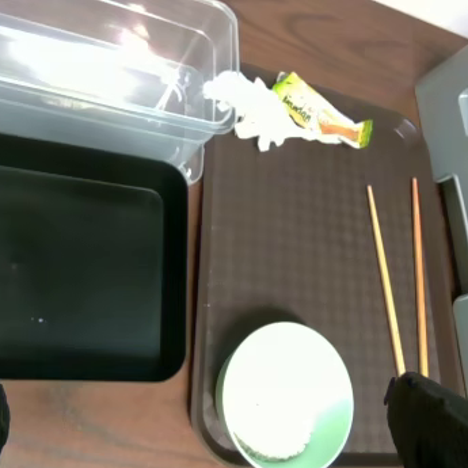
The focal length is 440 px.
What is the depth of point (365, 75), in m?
0.580
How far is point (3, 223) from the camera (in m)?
0.364
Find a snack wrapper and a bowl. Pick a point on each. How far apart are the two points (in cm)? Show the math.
Snack wrapper: at (314, 113), depth ≈ 50.0 cm
Bowl: at (282, 391), depth ≈ 38.6 cm
Difference across the image ≈ 28.4 cm
Depth difference = 50.0 − 38.6 = 11.4 cm
Straight-line distance = √(difference across the image² + depth difference²) = √(28.4² + 11.4²) = 30.6 cm
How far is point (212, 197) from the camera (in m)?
0.440
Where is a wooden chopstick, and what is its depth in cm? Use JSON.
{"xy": [376, 228], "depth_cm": 50.0}
